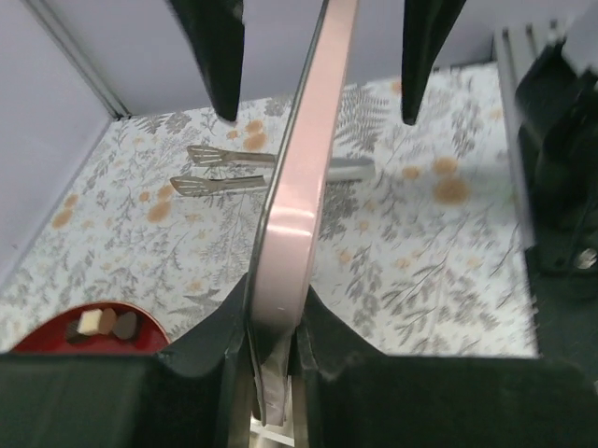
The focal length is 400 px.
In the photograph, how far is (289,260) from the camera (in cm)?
9.4

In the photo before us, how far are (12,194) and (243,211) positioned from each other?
16.32 inches

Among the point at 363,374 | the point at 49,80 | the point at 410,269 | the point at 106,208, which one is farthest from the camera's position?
the point at 49,80

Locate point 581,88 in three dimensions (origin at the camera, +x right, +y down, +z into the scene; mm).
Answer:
(203, -98, 296)

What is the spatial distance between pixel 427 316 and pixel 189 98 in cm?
64.7

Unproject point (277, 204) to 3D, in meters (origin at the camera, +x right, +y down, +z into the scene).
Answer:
(-0.005, -0.004, 0.095)

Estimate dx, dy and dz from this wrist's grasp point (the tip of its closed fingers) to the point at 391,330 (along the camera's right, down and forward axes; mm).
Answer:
(96, 81, 235)

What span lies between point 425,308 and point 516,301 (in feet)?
0.257

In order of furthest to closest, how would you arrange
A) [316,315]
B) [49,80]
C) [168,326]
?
1. [49,80]
2. [168,326]
3. [316,315]

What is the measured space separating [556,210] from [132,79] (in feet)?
2.491

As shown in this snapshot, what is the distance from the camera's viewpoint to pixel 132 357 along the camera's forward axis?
1.28 inches

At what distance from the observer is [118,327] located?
454 millimetres

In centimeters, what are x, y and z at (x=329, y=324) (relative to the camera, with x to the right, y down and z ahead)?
(0.7, 2.4, 9.4)

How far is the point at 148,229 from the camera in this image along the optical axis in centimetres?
57.6

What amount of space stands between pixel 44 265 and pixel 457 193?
59.6 centimetres

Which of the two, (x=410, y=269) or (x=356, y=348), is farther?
(x=410, y=269)

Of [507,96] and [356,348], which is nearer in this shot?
[356,348]

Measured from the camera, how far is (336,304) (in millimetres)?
416

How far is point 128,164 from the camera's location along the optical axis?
0.695m

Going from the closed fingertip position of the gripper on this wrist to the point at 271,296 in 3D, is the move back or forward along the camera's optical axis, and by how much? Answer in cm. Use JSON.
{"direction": "back", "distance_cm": 5.3}

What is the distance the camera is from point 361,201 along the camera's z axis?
19.30 inches

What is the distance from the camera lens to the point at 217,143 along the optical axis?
0.652 meters

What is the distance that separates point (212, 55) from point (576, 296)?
35.5 centimetres

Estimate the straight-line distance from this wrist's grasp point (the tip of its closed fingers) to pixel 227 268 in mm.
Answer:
351

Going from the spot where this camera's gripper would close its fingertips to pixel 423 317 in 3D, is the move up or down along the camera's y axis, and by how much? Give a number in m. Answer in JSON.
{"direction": "down", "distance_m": 0.068}

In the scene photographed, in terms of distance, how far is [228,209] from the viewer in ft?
1.808
